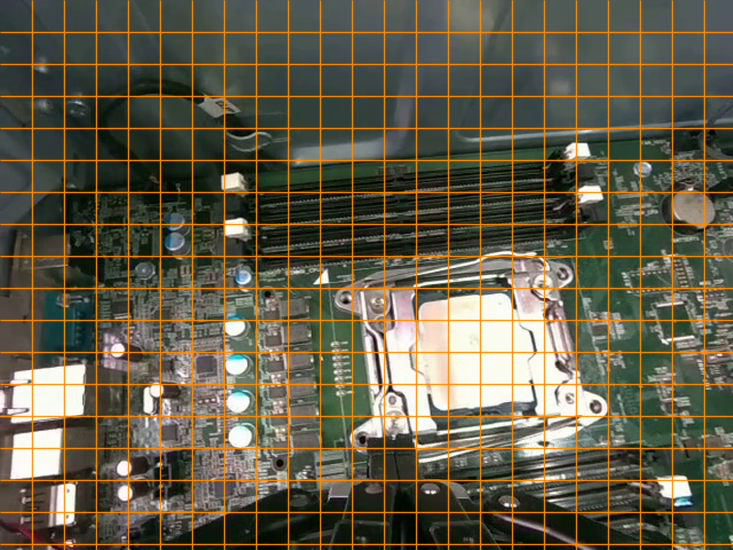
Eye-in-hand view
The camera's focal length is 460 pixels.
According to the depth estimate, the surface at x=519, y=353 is 17.9cm from the camera.
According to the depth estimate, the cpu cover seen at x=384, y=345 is 18.0cm from the camera.
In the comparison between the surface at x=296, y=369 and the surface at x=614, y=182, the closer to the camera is the surface at x=296, y=369.
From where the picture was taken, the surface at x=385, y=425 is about 17.2cm away.
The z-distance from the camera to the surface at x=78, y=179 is 15.8cm.
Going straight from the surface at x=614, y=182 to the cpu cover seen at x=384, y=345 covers 13.4cm.
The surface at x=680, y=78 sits 18.1cm from the camera.
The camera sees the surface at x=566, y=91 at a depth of 18.0cm.
